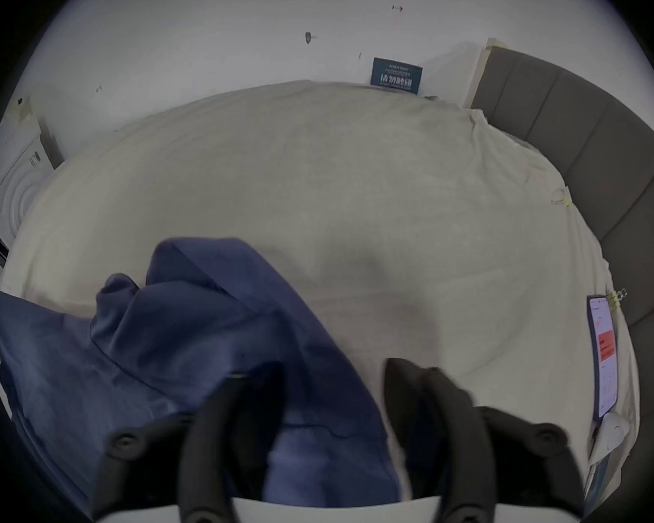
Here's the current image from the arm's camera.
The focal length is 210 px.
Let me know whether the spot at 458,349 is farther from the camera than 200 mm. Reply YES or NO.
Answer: NO
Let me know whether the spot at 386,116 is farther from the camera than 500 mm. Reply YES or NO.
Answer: NO
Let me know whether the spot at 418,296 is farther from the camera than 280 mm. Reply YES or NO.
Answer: NO
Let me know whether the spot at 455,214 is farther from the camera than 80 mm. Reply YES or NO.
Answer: YES
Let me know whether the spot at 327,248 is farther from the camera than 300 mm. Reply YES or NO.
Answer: NO
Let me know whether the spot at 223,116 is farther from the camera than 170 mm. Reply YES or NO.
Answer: YES
